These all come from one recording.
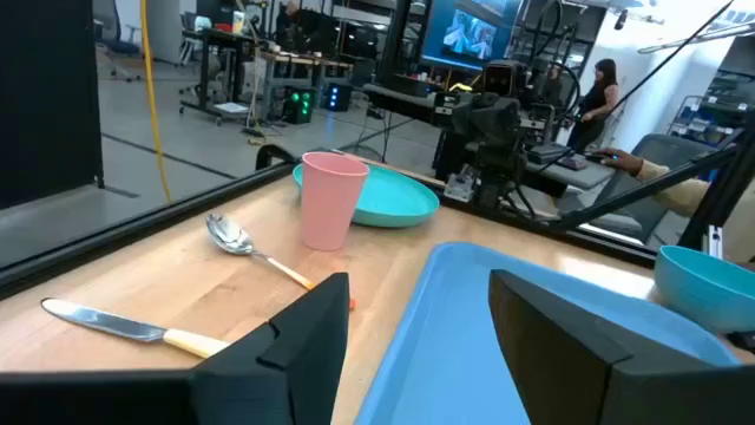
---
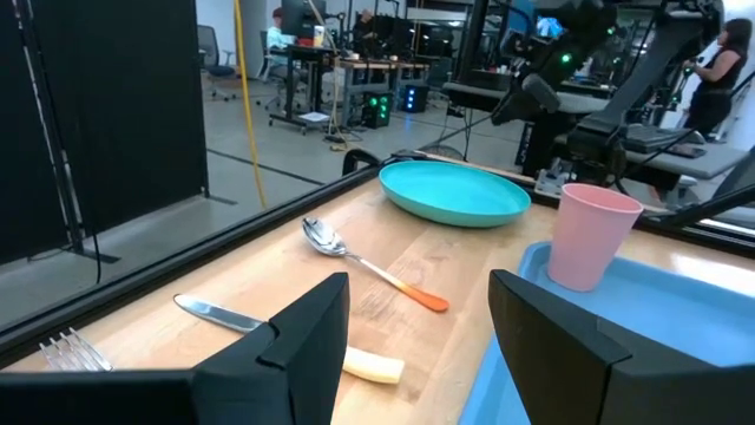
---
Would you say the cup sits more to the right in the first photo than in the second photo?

no

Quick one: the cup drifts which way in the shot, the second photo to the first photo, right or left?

left

